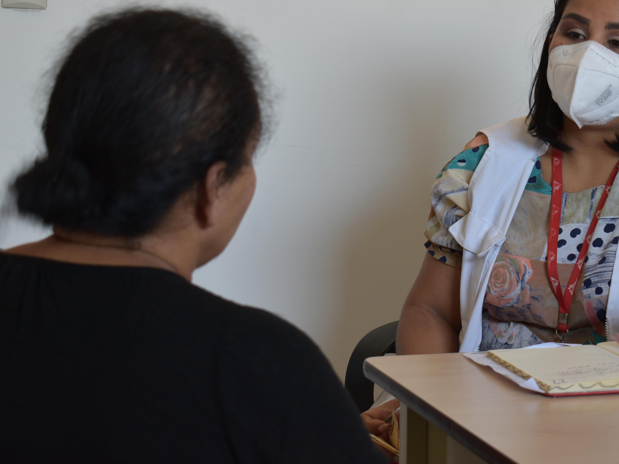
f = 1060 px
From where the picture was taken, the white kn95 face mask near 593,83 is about 60 inches away.
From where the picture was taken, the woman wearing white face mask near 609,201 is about 61 inches away.
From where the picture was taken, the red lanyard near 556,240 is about 61 inches away.
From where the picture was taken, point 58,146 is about 36 inches away.
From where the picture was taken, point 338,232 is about 78 inches away.
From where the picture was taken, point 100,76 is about 35 inches away.
